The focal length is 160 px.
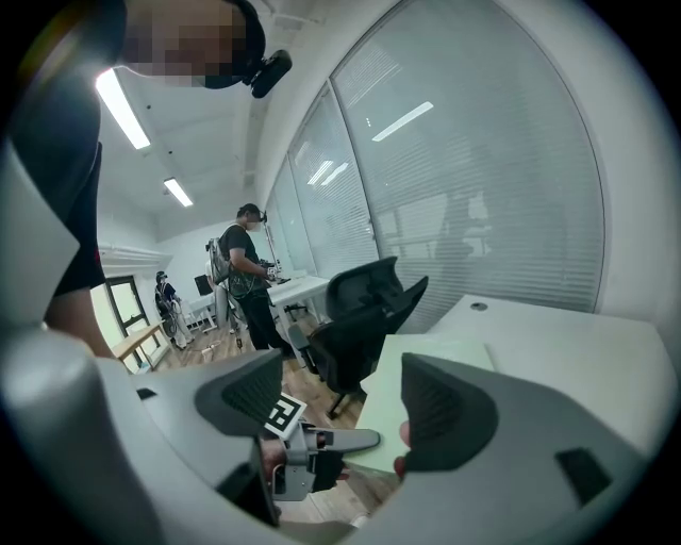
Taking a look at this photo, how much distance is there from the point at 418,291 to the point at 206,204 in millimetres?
5269

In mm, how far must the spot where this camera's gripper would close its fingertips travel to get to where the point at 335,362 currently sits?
576

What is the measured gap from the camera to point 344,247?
130.0 cm

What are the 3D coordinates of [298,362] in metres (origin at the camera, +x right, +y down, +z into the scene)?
(-0.454, 0.941, 1.531)

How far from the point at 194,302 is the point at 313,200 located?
3.445m

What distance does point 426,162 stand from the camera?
1.898 ft

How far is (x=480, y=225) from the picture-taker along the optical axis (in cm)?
49.4

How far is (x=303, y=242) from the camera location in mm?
1998

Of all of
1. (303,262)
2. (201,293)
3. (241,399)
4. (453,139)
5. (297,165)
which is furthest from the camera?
(201,293)

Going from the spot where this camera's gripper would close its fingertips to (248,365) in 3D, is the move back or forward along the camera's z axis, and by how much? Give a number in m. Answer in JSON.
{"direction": "back", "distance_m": 0.043}

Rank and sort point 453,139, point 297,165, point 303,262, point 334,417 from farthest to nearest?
point 303,262
point 297,165
point 334,417
point 453,139

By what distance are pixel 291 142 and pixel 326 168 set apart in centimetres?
82.6

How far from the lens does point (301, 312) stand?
281.4 centimetres

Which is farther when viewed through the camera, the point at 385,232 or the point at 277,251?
the point at 277,251

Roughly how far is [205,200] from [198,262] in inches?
66.98

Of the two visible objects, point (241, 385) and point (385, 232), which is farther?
point (385, 232)

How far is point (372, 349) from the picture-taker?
64.9cm

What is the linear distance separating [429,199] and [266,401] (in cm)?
82.5

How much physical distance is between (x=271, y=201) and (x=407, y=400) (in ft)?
11.286

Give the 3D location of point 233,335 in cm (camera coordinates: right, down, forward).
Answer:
(-198.4, 115.2, 250.8)

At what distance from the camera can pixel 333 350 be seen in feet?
1.580

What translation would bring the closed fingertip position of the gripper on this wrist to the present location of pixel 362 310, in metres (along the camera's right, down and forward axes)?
(0.071, 0.063, 0.383)

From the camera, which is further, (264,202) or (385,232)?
(264,202)

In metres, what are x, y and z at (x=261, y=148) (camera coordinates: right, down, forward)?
(-1.601, -2.487, 2.516)

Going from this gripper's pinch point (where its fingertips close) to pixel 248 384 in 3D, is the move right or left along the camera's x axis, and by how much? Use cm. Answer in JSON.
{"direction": "left", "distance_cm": 3.4}

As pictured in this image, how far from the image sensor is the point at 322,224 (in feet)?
4.839

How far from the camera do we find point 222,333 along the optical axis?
2.678 meters
